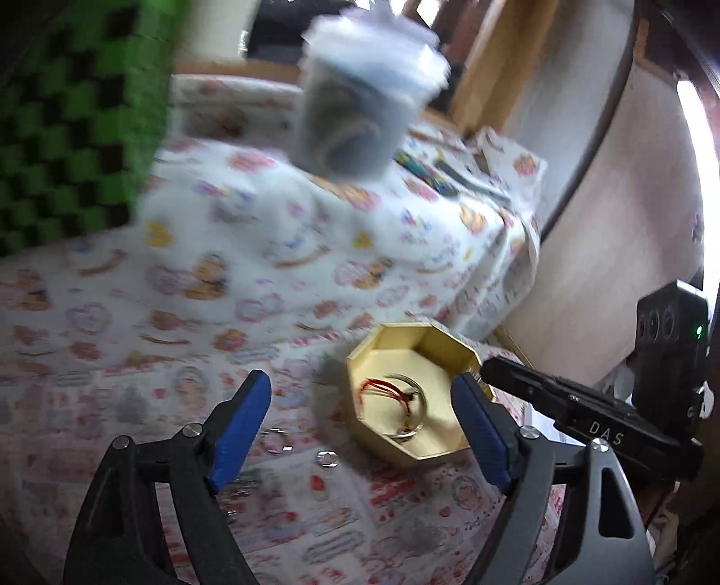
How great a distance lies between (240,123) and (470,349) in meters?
0.278

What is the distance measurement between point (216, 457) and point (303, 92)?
0.640ft

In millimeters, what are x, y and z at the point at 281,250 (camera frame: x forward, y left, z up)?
(166, 48, 31)

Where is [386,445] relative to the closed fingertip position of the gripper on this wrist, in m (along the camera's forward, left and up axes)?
(0.038, -0.020, -0.064)

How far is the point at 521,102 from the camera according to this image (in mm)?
265

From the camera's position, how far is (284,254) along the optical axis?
16.9 cm

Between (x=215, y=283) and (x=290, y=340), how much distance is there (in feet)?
0.328

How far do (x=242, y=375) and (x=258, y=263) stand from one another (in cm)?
9.6

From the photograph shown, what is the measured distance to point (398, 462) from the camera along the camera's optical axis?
17.3 centimetres

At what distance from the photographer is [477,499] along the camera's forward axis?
175 mm

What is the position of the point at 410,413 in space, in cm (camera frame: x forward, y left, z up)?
(21.8, -4.4, -9.5)

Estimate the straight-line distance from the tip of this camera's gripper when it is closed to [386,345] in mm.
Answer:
132

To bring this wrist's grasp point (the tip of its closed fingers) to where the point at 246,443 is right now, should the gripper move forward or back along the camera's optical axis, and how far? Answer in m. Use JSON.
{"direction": "back", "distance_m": 0.050}

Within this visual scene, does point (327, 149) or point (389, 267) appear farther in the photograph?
point (389, 267)

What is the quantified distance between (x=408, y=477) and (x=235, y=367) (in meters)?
0.164

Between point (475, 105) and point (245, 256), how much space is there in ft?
1.238

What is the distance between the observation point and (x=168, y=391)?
0.168 metres

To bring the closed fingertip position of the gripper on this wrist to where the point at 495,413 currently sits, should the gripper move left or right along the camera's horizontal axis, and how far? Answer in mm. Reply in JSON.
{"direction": "right", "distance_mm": 45}

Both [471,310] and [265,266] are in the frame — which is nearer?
[265,266]

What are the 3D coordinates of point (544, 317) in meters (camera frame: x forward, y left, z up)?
(0.327, -0.265, -0.025)

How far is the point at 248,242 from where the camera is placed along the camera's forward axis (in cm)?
14.9

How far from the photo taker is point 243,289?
0.569ft

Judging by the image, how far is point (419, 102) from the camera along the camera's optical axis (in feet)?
0.461

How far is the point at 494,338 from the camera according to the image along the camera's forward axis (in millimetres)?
402

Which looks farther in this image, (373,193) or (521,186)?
(521,186)

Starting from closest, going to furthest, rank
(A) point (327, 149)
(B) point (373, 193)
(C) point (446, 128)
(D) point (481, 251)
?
(A) point (327, 149) → (B) point (373, 193) → (D) point (481, 251) → (C) point (446, 128)

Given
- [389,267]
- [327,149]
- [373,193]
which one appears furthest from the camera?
[389,267]
